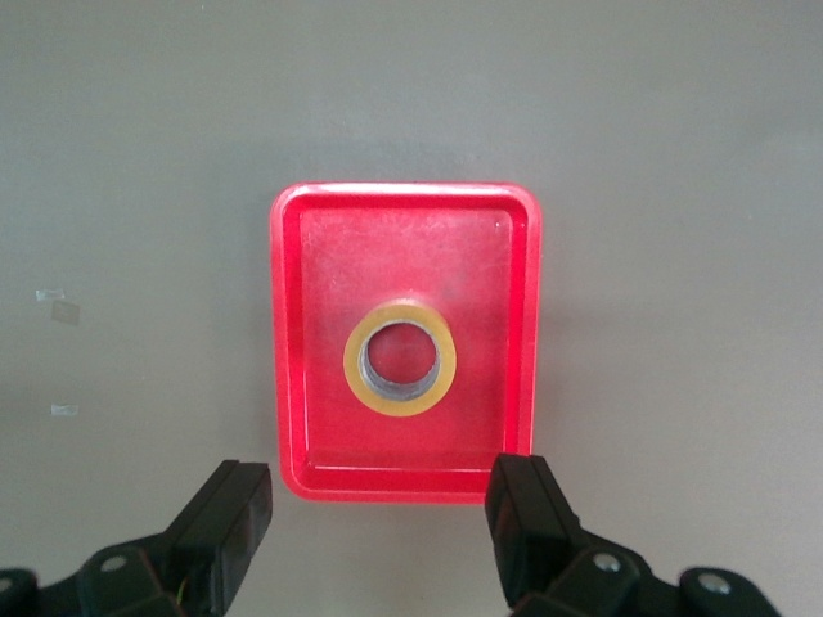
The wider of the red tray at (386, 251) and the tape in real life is the red tray.
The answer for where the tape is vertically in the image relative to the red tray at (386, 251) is down.
